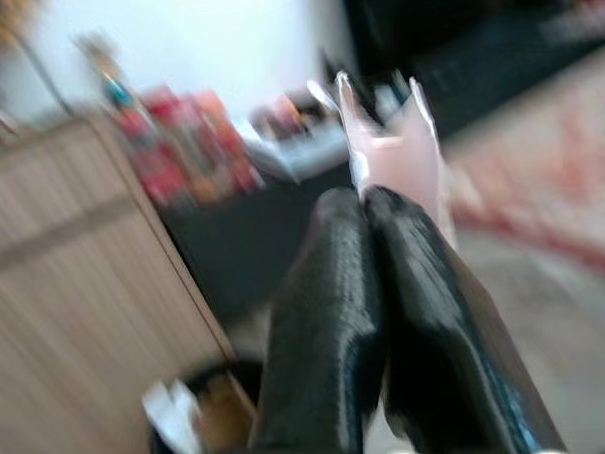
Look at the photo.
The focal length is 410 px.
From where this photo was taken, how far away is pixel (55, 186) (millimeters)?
739 mm.
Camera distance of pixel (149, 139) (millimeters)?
About 1231 mm from the camera.
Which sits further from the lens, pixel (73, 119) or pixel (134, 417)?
pixel (134, 417)
